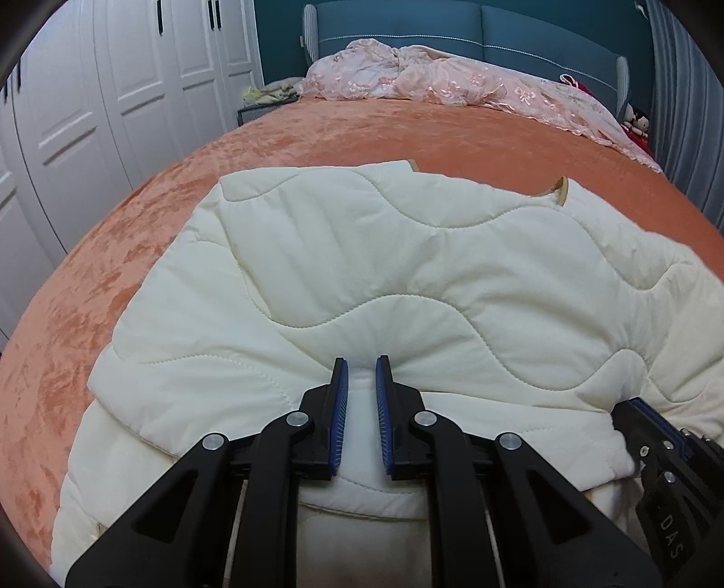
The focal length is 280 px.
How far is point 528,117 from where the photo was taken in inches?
30.57

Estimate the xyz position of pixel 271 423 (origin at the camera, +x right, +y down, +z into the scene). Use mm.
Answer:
(-26, 37, 71)

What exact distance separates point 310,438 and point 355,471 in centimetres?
2.5

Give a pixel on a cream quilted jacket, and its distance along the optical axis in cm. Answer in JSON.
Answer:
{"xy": [407, 253], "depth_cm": 12.6}

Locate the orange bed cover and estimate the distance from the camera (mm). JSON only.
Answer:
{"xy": [316, 131], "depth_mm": 500}

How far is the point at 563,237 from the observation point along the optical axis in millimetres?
114

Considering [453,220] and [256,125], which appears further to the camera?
[256,125]

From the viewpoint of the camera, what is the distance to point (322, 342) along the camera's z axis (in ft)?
0.401

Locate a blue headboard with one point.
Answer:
(452, 32)

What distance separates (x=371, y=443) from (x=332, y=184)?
5.16 inches

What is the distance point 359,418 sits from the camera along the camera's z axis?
0.096 metres

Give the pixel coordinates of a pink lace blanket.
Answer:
[452,86]

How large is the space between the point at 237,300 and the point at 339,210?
71mm

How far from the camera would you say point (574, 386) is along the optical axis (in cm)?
9.2

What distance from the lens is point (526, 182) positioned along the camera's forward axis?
0.987 feet

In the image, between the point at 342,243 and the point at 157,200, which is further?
the point at 157,200

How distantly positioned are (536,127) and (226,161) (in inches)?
34.64

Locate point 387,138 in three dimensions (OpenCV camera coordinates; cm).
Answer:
(4.5, -27.2, 43.5)

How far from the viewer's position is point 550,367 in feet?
0.319

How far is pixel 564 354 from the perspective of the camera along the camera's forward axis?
0.097 m

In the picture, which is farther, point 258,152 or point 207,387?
point 258,152
